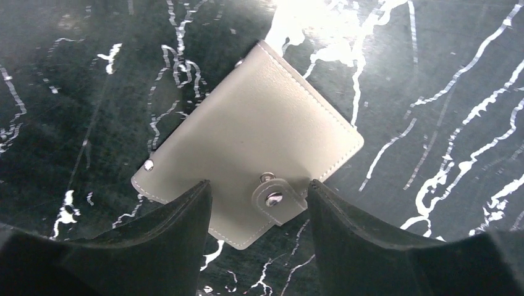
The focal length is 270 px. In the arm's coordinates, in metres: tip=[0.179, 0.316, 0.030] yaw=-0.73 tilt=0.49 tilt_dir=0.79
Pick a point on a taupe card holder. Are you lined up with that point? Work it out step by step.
Taupe card holder: pixel (264, 139)
Spot straight below the gripper: (258, 179)
Gap right in the image ≈ 0.003 m
Gap up in the image ≈ 0.025 m
Image right, in the arm's axes = (cos(yaw), sin(yaw)) = (cos(-0.73), sin(-0.73)) = (0.745, -0.667)
Image up, in the arm's axes = (-sin(yaw), cos(yaw)) = (0.667, 0.745)
Move = gap right × image right + gap up × image up = 0.003 × (0.745, -0.667) + 0.025 × (0.667, 0.745) = (0.019, 0.017) m
Target = tip + move = (0.179, 0.316) + (0.019, 0.017) = (0.198, 0.333) m
Distance to move = √(0.019² + 0.017²) = 0.025 m
Lined up (within 0.02 m)? 0.025 ≥ 0.02, so no
